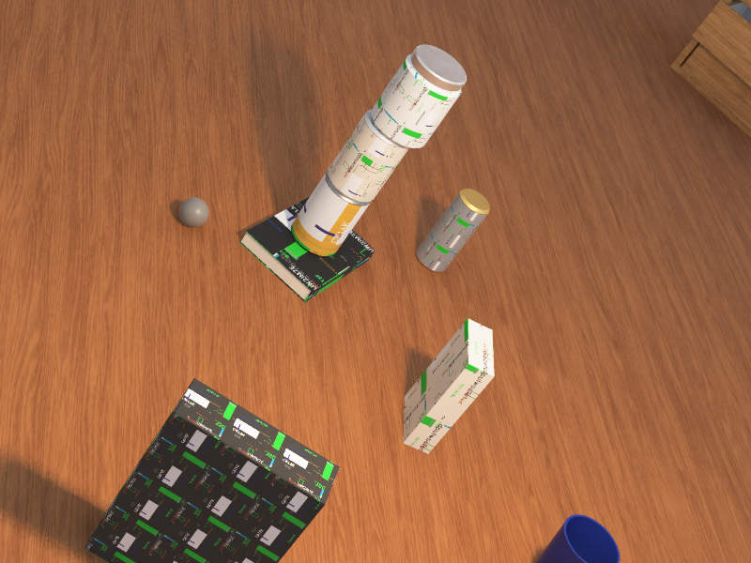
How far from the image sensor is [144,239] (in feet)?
5.771

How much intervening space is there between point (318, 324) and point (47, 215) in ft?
1.262

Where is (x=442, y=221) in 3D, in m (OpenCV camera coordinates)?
(0.100, -0.089, 2.019)

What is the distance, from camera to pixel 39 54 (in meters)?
1.930

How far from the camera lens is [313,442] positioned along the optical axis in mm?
1653

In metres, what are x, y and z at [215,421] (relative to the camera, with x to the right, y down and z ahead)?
(-0.149, 0.131, 1.264)

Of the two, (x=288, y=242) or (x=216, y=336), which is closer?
(x=216, y=336)

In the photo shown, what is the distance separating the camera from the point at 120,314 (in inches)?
64.41

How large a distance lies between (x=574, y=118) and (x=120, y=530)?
1.637m

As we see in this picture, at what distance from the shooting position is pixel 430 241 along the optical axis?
203.7 centimetres

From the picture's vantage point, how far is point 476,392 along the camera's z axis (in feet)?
5.510

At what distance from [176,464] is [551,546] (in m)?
0.558

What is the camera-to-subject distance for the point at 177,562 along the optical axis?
1.346 metres

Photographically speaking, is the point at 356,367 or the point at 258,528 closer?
the point at 258,528

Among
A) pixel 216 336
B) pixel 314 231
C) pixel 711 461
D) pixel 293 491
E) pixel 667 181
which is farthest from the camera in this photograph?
pixel 667 181

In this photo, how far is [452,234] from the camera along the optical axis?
2.011 metres

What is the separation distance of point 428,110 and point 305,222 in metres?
0.257

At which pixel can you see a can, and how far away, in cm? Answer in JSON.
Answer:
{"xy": [452, 230], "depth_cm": 200.9}
